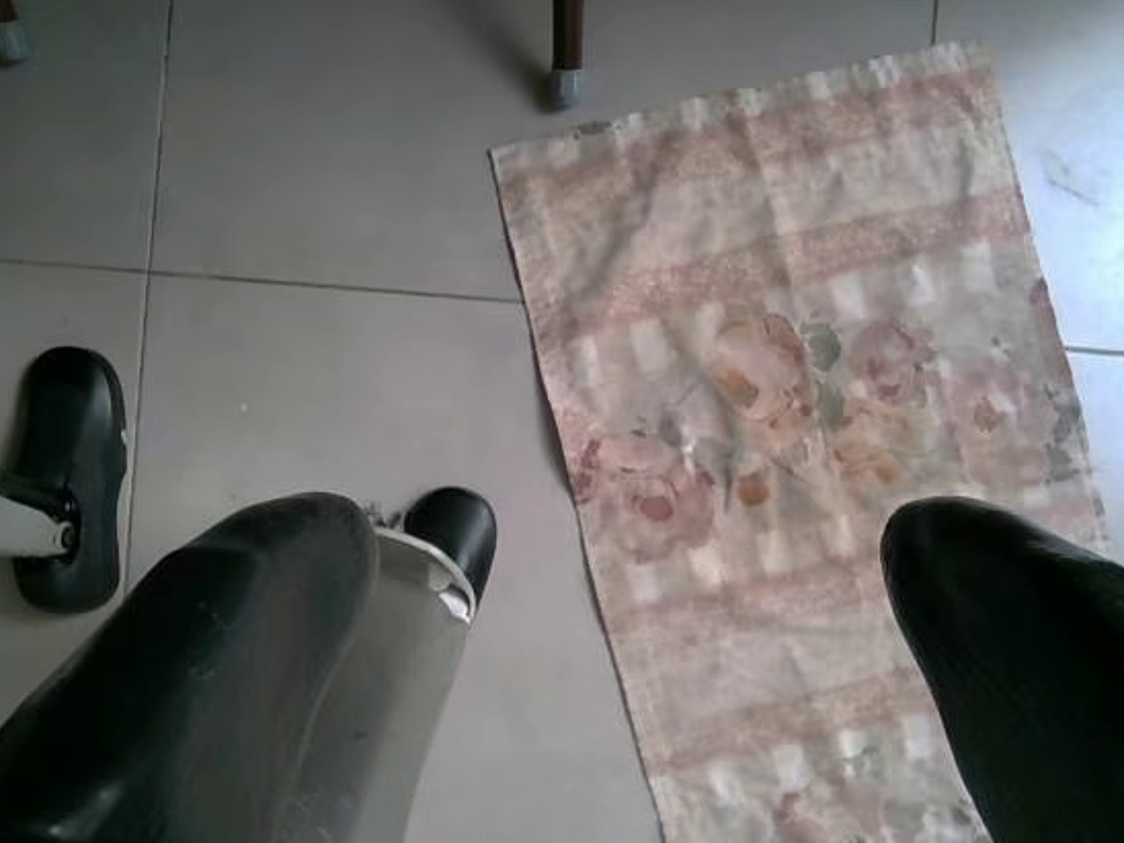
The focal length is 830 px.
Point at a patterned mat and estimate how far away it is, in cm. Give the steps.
Pixel: (790, 470)
Edge pixels: (585, 550), (1083, 424)
Size in the image = sqrt((1083 - 585)^2 + (550 - 424)^2) = 514 px
True size ≈ 39.9 cm
Depth = focal length * true size / size in the image = 830 * 39.9 / 514 = 64.4 cm
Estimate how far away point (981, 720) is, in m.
0.081
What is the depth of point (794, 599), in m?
0.633
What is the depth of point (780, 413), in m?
0.633
